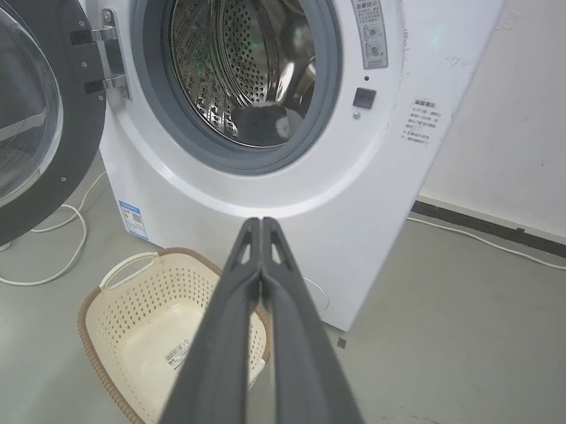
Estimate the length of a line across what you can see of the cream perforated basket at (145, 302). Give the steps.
Physical size ≈ 26.1 cm
Opposite edges: (108, 391), (168, 249)
Size in the image = √((168 - 108)² + (391 - 249)²) = 154 px
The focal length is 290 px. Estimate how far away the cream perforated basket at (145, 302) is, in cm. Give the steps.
Depth = focal length × physical size / size in the image = 290 × 26.1 / 154 = 49.1 cm
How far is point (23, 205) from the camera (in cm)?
42.2
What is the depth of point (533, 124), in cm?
67.7
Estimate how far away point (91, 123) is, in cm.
48.7
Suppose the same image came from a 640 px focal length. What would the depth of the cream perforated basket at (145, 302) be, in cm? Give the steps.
Depth = focal length × physical size / size in the image = 640 × 26.1 / 154 = 108.5 cm
